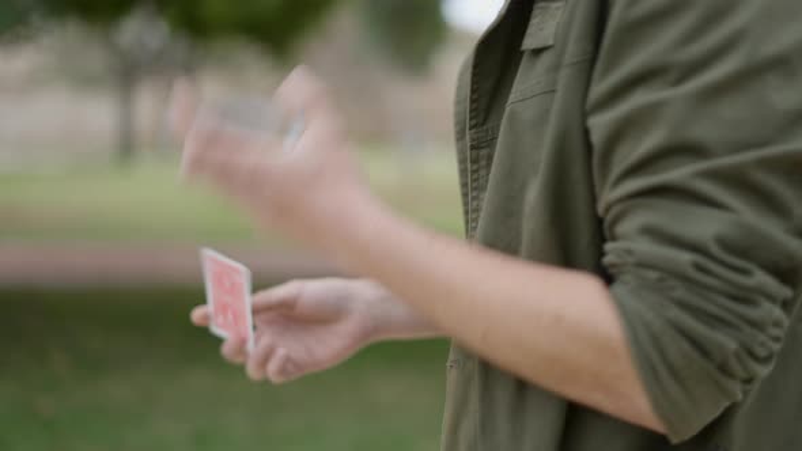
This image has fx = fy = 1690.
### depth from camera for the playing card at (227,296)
150.2 centimetres

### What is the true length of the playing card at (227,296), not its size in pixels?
9.2 centimetres

